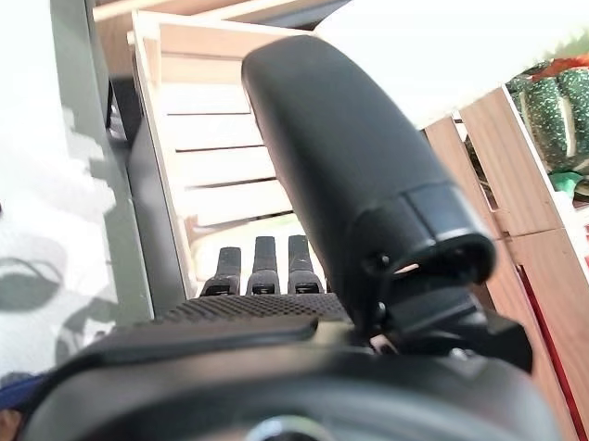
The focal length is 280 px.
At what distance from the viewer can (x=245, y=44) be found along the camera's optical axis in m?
0.47

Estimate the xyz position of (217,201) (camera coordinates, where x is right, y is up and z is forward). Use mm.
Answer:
(-133, 34, 486)

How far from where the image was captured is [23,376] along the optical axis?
1.656 ft

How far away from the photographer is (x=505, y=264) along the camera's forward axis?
15.27 inches

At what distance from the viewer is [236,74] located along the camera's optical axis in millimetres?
530

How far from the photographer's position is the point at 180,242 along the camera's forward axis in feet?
1.14

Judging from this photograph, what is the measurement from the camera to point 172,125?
485 millimetres

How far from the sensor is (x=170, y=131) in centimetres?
48.1

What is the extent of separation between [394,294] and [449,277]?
0.01 metres

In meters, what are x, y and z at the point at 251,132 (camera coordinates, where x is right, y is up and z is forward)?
(-0.084, 0.176, 0.552)

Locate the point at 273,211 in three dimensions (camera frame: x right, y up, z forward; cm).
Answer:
(-4.0, 1.7, 52.6)

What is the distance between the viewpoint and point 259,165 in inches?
21.23

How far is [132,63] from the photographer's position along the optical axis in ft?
1.72
